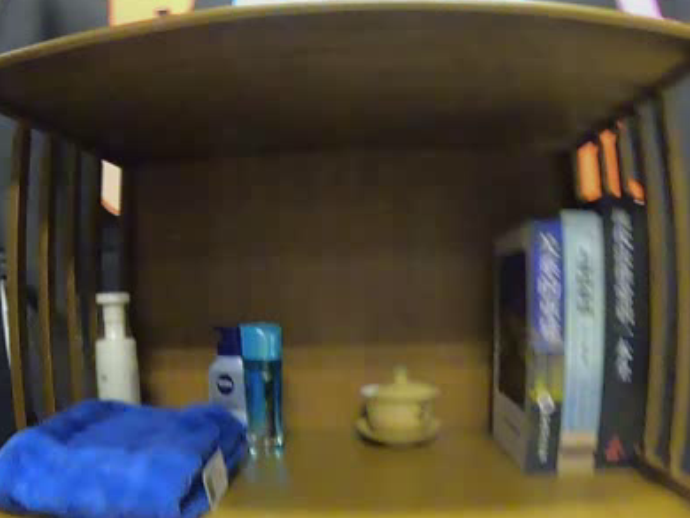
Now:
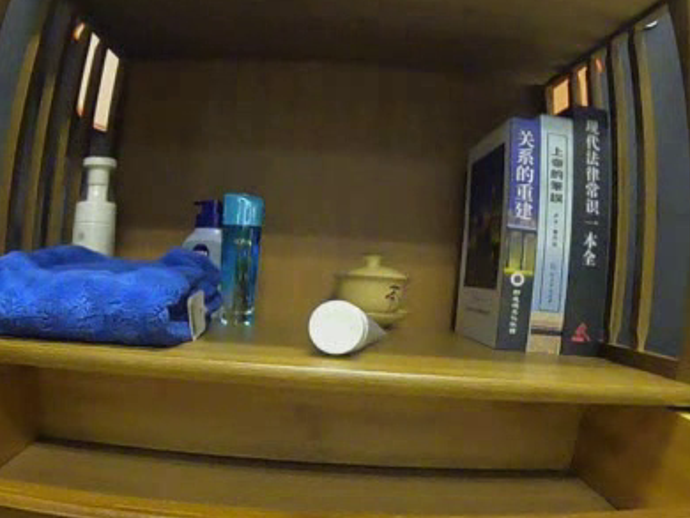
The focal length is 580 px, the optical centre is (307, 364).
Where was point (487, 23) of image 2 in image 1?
[497, 103]
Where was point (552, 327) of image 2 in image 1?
[585, 447]
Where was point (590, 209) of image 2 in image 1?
[621, 315]
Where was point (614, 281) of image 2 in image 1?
[649, 382]
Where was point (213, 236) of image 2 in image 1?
[235, 365]
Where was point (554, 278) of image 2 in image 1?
[585, 396]
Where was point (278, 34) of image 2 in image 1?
[277, 133]
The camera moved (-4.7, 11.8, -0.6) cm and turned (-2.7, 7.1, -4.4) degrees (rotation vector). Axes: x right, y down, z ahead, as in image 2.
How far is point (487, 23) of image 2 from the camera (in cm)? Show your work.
In image 1: (497, 103)
Lens distortion: too large to triangulate
Depth ≈ 48.9 cm
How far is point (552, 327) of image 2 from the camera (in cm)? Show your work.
In image 1: (585, 447)
Lens distortion: too large to triangulate
Depth ≈ 51.2 cm
